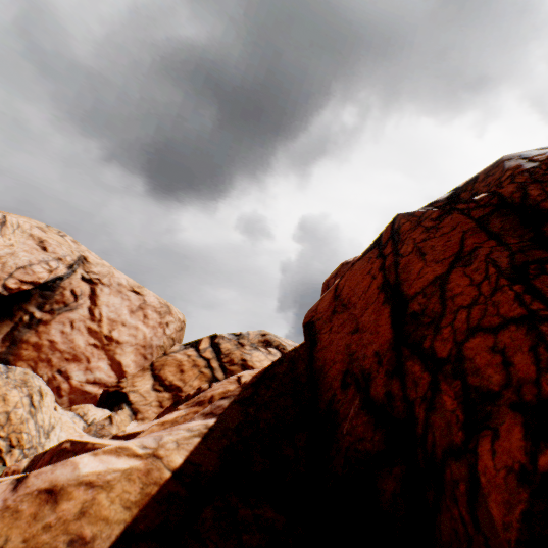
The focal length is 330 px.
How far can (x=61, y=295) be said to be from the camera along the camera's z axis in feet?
108

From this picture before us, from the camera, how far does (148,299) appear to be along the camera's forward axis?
131ft

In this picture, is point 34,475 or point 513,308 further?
point 34,475

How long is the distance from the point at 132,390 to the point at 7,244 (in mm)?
18210

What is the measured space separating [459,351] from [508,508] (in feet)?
9.42

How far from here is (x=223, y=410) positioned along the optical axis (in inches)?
431

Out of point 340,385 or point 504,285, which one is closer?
point 504,285

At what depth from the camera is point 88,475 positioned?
7.20 m

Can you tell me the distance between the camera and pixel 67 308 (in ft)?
108

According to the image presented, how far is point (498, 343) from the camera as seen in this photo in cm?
664

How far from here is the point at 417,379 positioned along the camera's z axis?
8.03 m

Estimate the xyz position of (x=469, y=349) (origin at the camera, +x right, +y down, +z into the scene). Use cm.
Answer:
(405, 155, 711)

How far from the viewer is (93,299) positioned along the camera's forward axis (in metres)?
34.8

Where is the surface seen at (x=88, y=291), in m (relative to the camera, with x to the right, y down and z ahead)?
(-20.28, 1.84, 34.73)

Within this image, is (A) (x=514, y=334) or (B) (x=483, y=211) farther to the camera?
(B) (x=483, y=211)

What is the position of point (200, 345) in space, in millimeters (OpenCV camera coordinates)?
(-9039, 8580, 39820)

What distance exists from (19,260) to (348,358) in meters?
32.5

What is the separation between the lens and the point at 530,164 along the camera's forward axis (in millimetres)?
10173

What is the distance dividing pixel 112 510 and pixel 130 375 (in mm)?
30838

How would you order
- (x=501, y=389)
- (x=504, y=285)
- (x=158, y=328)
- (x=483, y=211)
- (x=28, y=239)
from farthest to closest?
1. (x=158, y=328)
2. (x=28, y=239)
3. (x=483, y=211)
4. (x=504, y=285)
5. (x=501, y=389)

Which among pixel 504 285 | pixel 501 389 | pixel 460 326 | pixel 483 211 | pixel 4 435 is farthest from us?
pixel 4 435

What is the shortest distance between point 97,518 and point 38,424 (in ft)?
60.2

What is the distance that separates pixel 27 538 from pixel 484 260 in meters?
11.0
